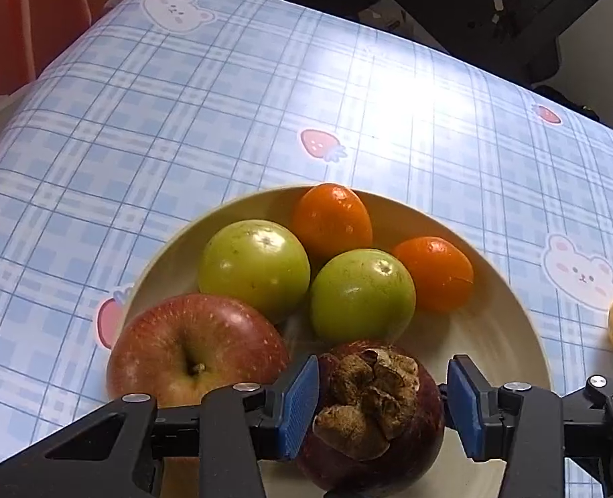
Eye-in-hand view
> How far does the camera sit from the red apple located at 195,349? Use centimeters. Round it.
15 centimeters
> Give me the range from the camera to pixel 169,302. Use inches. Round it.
6 inches
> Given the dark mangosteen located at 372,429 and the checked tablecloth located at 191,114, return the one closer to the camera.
the dark mangosteen
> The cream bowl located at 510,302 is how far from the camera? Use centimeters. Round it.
23 centimeters
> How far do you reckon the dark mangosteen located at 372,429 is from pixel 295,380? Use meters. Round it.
0.04 meters
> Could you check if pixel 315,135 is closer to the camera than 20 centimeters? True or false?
false
